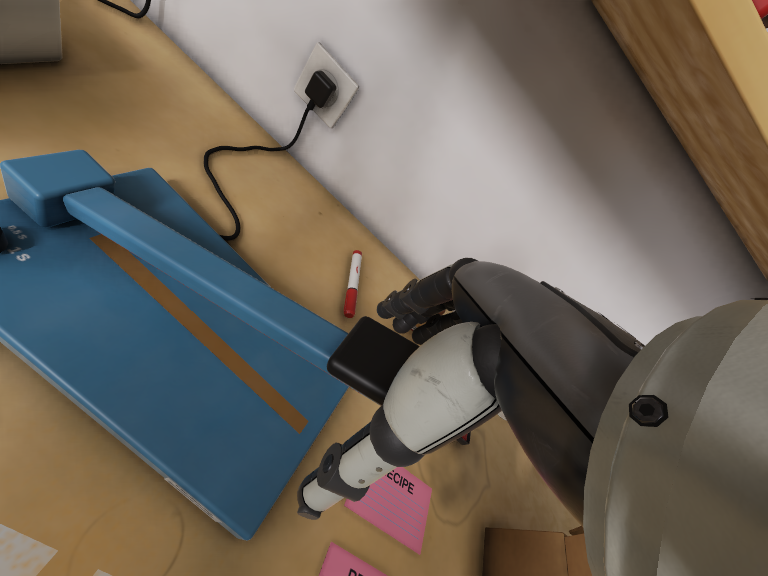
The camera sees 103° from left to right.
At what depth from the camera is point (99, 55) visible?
41.7 centimetres

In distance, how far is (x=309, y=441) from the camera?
0.330 m

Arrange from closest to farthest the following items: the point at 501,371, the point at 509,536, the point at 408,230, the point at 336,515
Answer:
the point at 501,371, the point at 336,515, the point at 509,536, the point at 408,230

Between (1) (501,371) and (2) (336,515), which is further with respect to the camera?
(2) (336,515)

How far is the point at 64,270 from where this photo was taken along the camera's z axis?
265 mm

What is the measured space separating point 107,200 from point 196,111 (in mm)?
303

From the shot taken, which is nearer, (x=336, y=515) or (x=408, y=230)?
(x=336, y=515)

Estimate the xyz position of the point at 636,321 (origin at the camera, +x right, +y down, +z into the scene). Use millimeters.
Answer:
(475, 63, 571)

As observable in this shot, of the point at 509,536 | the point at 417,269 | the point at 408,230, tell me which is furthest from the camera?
the point at 417,269

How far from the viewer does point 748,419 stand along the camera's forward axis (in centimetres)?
2.8

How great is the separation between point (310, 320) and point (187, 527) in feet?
0.705

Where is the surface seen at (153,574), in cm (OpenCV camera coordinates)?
(-18.1, 22.5, 23.8)

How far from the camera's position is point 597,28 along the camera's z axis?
35.9 centimetres

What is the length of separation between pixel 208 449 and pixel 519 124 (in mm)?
547

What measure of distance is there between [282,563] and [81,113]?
54.9 centimetres

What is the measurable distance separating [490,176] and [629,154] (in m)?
0.183

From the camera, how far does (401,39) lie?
42.4 cm

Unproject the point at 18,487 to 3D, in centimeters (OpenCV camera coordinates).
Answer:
(-26.1, 14.2, 21.7)

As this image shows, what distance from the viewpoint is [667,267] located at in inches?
19.54

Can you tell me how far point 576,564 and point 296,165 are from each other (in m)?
0.712

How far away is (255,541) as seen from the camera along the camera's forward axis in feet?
0.941

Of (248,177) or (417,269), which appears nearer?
(248,177)

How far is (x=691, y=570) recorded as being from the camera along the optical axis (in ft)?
0.089
